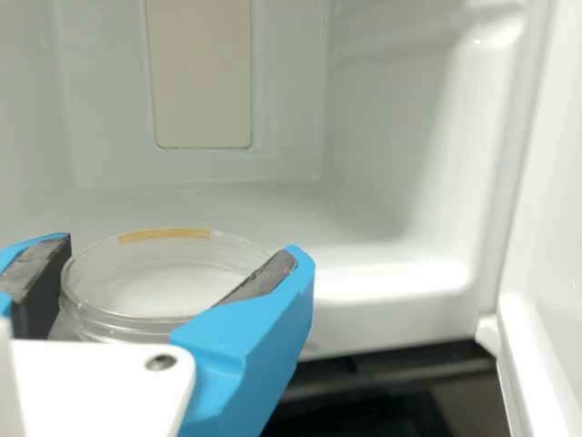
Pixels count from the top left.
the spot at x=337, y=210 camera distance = 34.9 cm
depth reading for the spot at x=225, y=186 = 42.1 cm
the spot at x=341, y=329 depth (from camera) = 22.2 cm
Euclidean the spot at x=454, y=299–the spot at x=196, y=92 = 31.0 cm
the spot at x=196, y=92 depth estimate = 41.0 cm
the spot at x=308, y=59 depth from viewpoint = 41.3 cm
